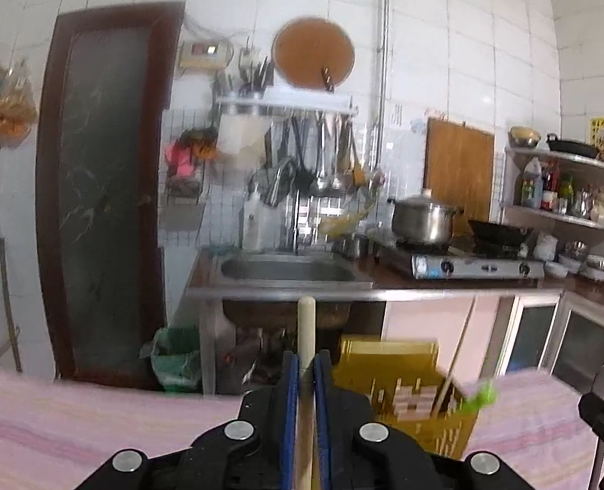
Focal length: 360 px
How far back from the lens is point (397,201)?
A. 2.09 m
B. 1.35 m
B. 1.35 m
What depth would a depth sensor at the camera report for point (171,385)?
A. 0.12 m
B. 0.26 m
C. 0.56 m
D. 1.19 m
D. 1.19 m
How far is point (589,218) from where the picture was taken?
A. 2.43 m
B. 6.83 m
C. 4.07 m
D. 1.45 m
D. 1.45 m
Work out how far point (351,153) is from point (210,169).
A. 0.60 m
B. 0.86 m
A. 0.60 m
